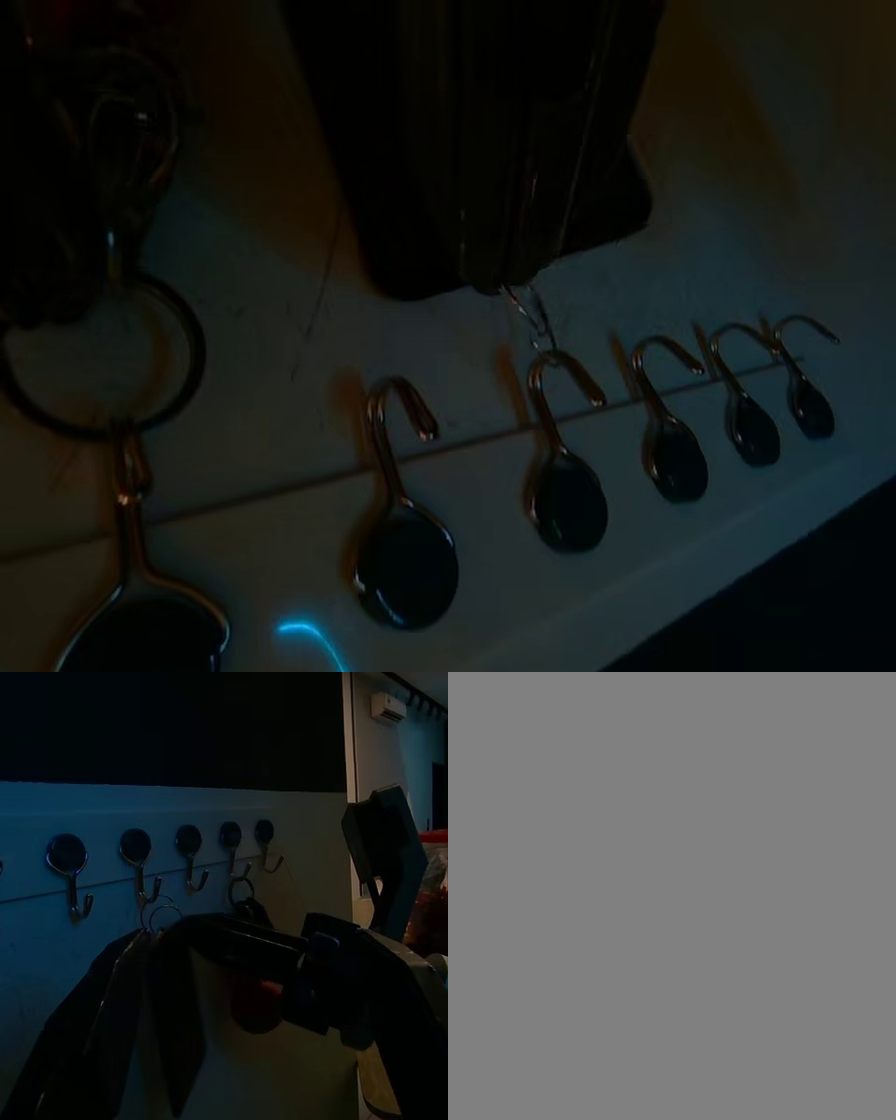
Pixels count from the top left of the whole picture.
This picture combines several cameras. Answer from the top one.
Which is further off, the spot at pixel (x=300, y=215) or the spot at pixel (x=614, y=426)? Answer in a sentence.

Between the spot at pixel (x=614, y=426) and the spot at pixel (x=300, y=215), the one that lies farther from the camera is the spot at pixel (x=614, y=426).

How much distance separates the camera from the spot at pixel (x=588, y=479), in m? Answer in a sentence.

The spot at pixel (x=588, y=479) appears at a camera distance of 0.13 m.

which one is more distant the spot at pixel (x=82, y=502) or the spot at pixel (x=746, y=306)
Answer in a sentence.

Of the spot at pixel (x=82, y=502) and the spot at pixel (x=746, y=306), the camera is farther from the spot at pixel (x=746, y=306).

